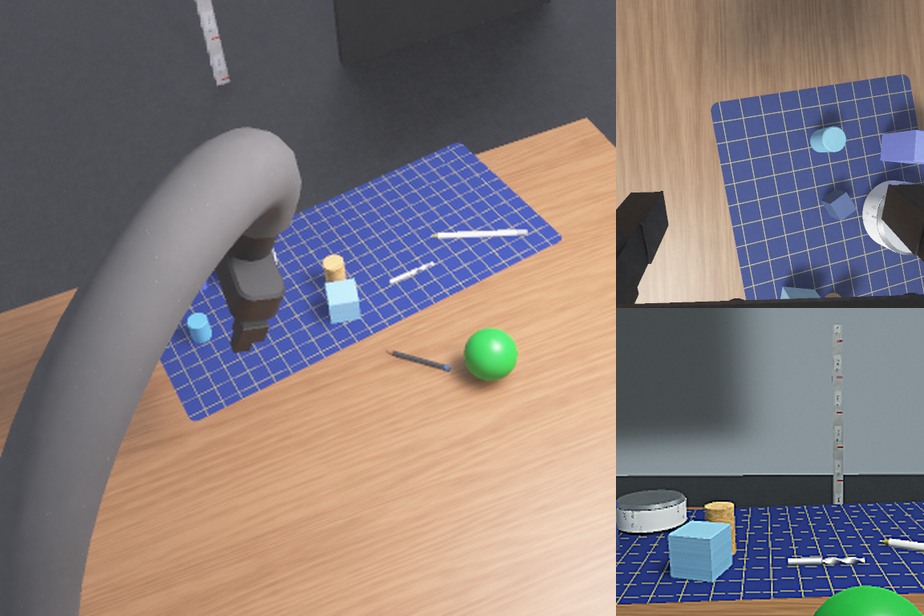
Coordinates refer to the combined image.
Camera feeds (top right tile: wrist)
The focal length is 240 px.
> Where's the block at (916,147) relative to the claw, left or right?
Right.
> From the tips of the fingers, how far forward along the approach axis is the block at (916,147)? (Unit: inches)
About 5.6 inches.
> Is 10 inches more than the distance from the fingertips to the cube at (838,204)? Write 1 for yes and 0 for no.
1
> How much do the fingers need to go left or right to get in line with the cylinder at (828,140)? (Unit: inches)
Right: 3.1 inches.
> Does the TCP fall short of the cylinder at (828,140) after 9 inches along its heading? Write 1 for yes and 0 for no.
0
